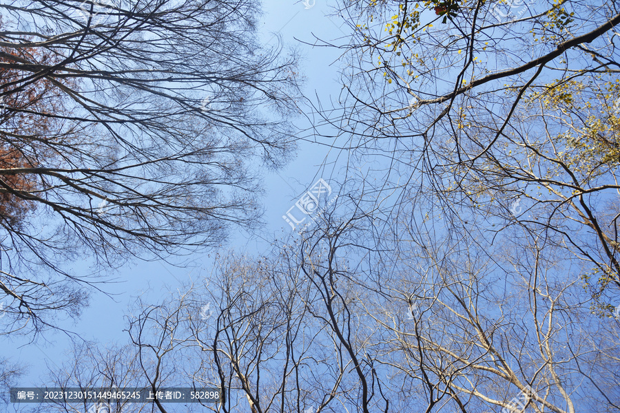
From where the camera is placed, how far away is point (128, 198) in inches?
219

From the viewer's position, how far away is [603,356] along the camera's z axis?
7340mm

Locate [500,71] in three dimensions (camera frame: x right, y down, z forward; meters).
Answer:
(2.20, -1.56, 3.61)

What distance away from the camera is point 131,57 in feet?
15.4

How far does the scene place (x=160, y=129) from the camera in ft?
17.2

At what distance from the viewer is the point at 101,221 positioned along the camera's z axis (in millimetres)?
5535

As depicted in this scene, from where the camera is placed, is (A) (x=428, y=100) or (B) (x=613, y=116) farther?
(B) (x=613, y=116)

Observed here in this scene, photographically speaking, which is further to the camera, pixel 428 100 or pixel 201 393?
pixel 201 393

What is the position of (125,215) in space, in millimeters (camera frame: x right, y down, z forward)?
(-3324, 155, 5633)

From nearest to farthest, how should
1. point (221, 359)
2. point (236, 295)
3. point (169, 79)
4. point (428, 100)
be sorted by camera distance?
1. point (428, 100)
2. point (169, 79)
3. point (236, 295)
4. point (221, 359)

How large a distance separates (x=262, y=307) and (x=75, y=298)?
12.2ft

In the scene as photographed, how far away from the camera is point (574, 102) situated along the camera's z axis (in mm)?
6266

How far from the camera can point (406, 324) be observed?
725 cm

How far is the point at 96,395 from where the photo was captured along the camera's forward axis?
661 centimetres

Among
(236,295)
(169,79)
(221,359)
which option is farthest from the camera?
(221,359)

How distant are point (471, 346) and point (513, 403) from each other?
2.59 metres

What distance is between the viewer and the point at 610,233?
305 inches

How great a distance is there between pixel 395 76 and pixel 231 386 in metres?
7.31

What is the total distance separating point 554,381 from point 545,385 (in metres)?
0.86

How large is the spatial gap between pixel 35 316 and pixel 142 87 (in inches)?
187

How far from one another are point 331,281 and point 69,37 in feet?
15.0

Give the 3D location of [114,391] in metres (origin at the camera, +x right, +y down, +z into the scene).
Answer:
(-4.18, 3.96, 6.68)

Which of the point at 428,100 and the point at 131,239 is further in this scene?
the point at 131,239
